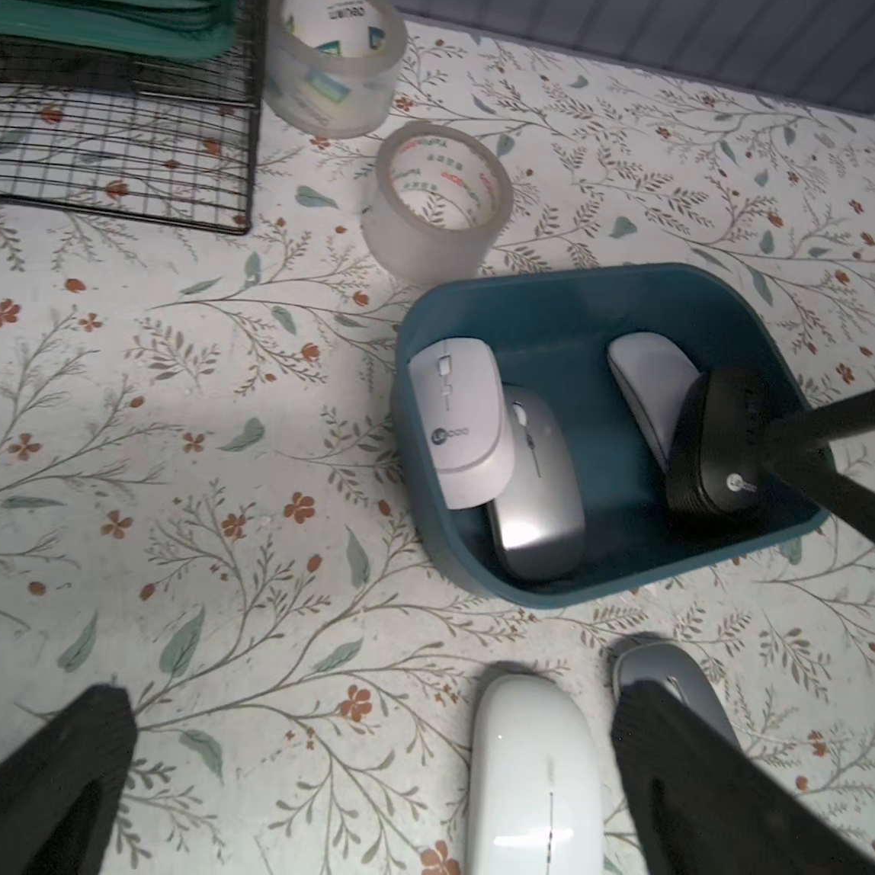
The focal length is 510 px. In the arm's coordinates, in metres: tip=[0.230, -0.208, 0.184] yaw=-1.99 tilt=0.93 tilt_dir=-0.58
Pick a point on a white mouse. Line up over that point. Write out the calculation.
White mouse: at (530, 775)
Where the gripper would land: (288, 688)
Error right in the picture ≈ 0.106 m
Error up in the picture ≈ -0.032 m
Picture right, in the arm's axes = (cos(yaw), sin(yaw)) = (cos(-1.99), sin(-1.99)) = (-0.407, -0.913)
Picture up, in the arm's axes = (-sin(yaw), cos(yaw)) = (0.913, -0.407)
Move = error right × picture right + error up × picture up = 0.106 × (-0.407, -0.913) + (-0.032) × (0.913, -0.407) = (-0.072, -0.084) m
New position = tip + move = (0.230, -0.208) + (-0.072, -0.084) = (0.158, -0.292) m
Distance to move = √((-0.072)² + (-0.084)²) = 0.111 m
Lined up already (within 0.02 m)? 0.111 ≥ 0.02, so no
